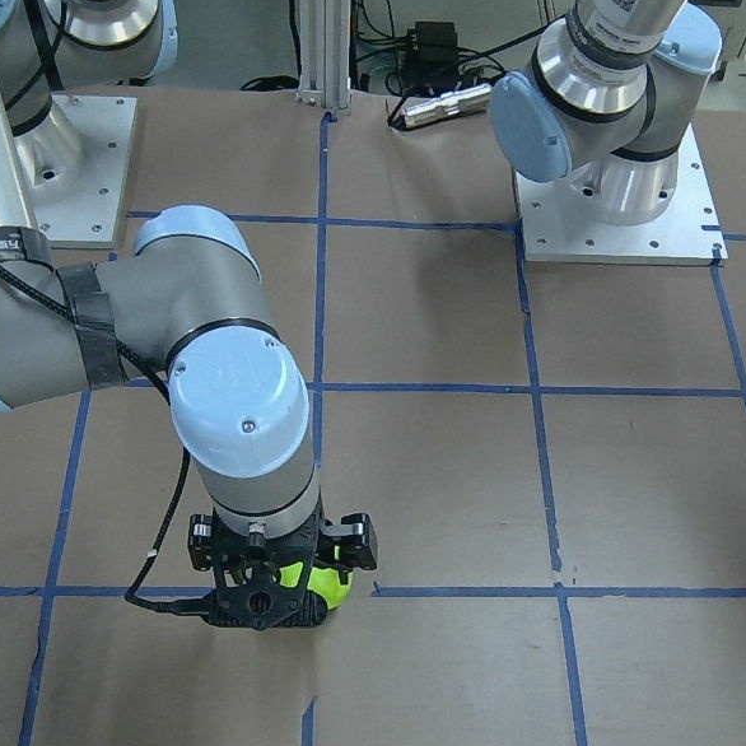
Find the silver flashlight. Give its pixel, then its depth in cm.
(446, 105), 117.2 cm
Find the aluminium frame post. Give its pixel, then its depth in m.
(325, 22), 1.086 m
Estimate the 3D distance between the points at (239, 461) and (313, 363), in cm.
49.3
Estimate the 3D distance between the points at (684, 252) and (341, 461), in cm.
51.0
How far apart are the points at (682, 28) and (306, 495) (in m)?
0.688
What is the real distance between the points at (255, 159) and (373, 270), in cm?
24.0
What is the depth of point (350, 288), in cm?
103.8
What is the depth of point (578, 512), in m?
0.909
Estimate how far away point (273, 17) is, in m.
2.325
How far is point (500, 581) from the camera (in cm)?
86.8
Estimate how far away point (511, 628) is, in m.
0.845
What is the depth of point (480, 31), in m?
2.326
